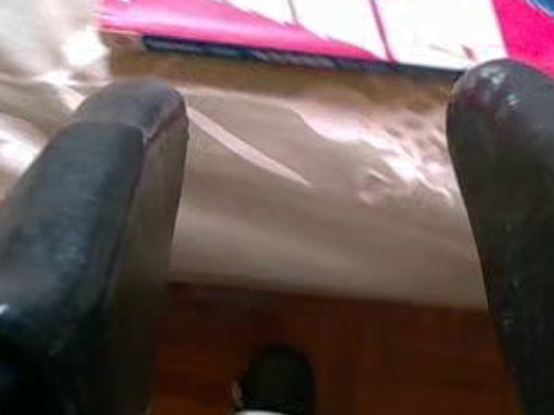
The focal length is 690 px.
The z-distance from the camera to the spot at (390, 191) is 26 centimeters.
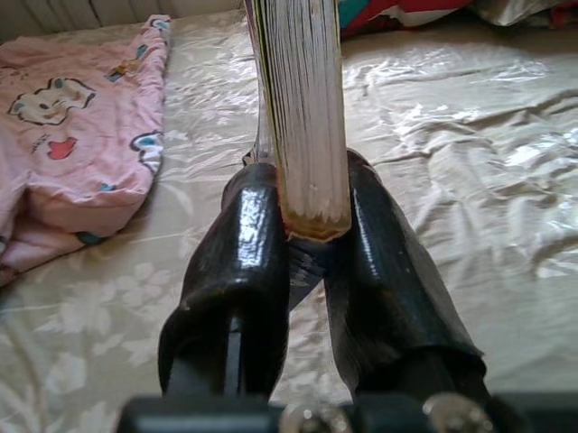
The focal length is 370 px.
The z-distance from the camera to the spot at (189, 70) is 95 centimeters.
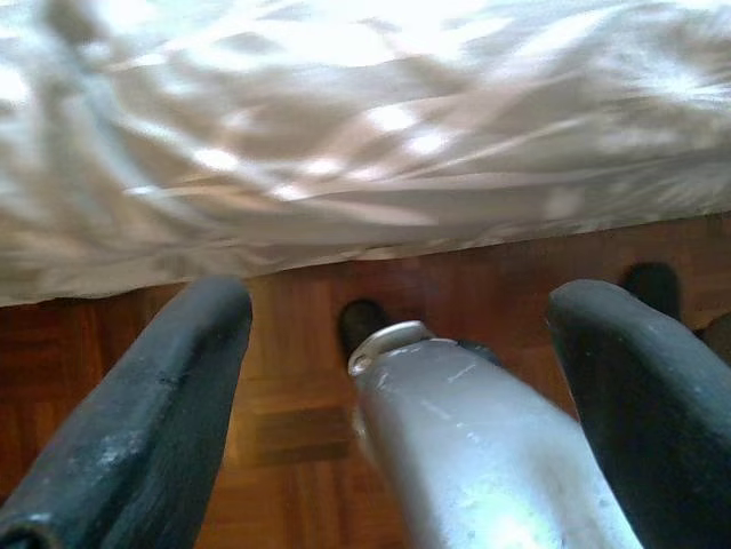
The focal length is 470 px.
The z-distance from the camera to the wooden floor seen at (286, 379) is 64 centimeters.
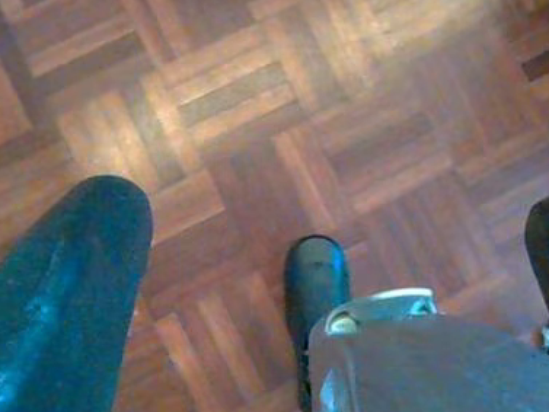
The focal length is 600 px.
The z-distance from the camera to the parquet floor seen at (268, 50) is 66 centimeters.
